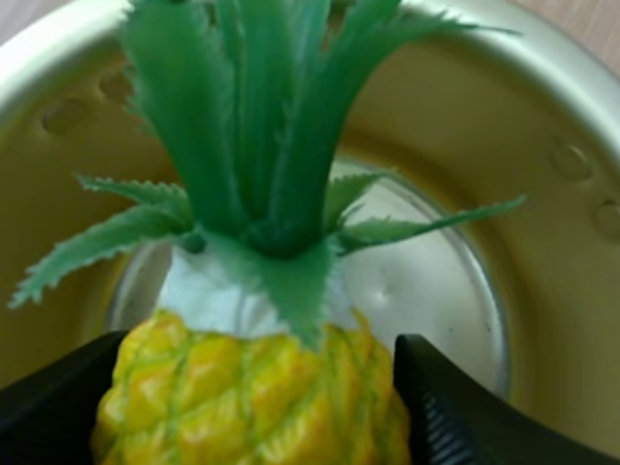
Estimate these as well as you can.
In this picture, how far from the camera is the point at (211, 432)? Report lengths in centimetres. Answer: 7.6 cm or so.
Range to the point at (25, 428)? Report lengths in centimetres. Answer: It's roughly 8.1 cm from the lens.
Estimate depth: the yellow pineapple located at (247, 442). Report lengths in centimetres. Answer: The camera is 7.5 cm from the yellow pineapple located at (247, 442).
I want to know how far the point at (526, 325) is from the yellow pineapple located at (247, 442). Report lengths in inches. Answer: Close to 4.0 in.
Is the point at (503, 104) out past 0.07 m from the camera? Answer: yes
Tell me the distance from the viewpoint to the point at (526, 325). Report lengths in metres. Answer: 0.148 m.
